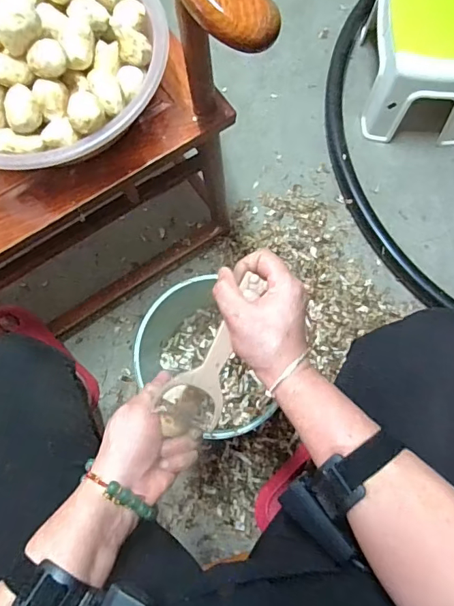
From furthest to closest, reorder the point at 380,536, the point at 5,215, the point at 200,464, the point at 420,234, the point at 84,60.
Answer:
the point at 420,234
the point at 200,464
the point at 5,215
the point at 84,60
the point at 380,536

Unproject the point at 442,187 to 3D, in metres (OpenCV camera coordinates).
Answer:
(0.472, -0.254, 0.994)

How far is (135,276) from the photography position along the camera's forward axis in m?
0.934

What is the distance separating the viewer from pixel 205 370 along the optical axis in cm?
39.7

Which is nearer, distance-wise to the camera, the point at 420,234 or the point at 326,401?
the point at 326,401

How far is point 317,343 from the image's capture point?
0.902m

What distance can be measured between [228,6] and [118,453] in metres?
0.382

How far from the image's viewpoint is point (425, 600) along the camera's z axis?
30.1 centimetres

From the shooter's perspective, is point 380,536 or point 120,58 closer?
point 380,536

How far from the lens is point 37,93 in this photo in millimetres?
496

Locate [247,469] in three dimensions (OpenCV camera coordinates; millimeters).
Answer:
(39, 303, 848)

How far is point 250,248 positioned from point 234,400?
37.7 centimetres

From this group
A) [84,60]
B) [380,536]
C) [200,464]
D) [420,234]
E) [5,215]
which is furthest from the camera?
[420,234]

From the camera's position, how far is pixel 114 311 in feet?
3.068

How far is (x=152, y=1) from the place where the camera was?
1.754 feet

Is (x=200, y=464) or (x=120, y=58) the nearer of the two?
(x=120, y=58)

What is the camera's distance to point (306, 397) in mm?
360

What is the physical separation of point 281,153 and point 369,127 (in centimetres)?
19.8

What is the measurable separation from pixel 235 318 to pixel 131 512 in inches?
6.95

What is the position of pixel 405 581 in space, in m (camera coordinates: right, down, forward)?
(0.121, 0.188, 0.312)

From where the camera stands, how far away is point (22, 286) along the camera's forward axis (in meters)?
0.955

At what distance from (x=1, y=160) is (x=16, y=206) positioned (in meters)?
0.104
